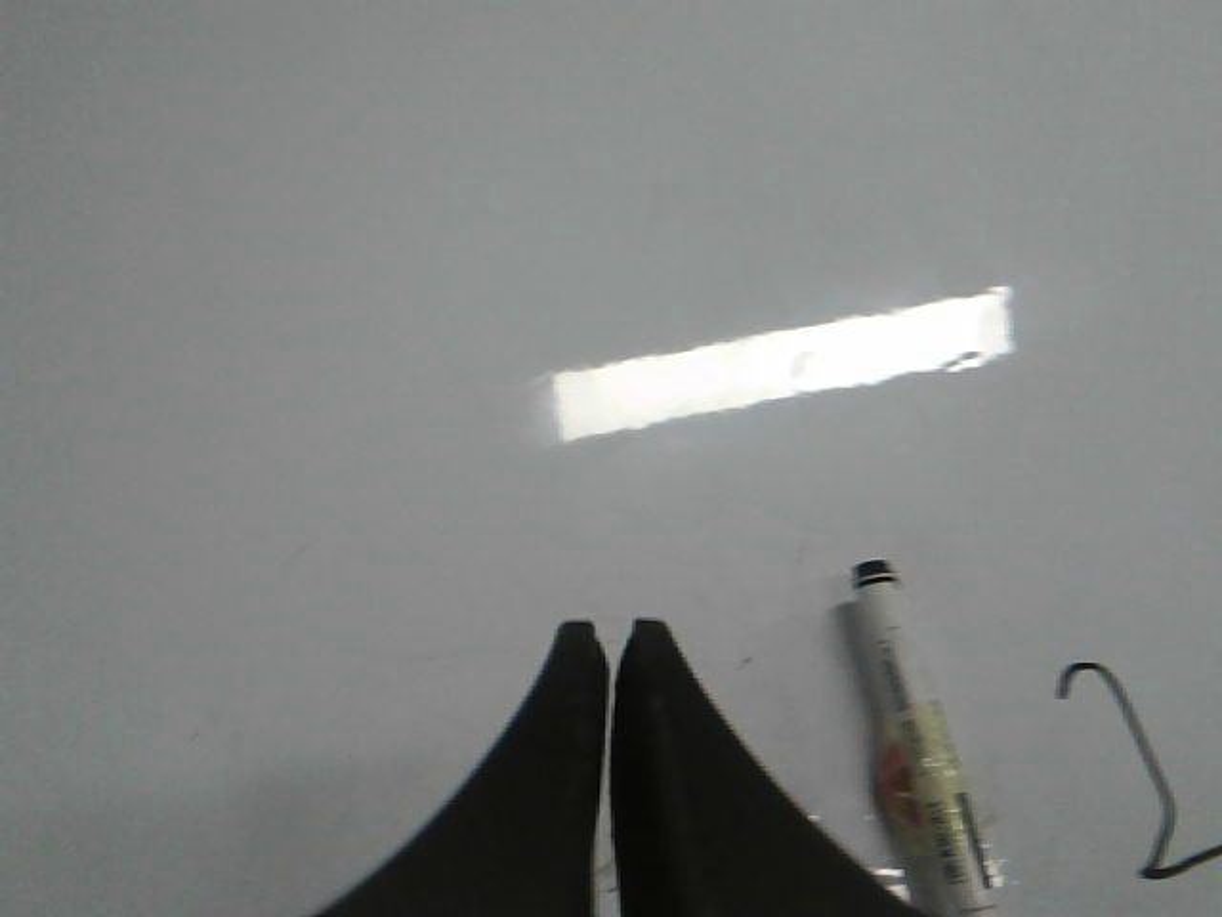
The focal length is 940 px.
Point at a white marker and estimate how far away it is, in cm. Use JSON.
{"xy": [919, 774], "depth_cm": 31.2}
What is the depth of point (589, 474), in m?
0.37
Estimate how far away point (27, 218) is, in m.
0.41
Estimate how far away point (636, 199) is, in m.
0.43
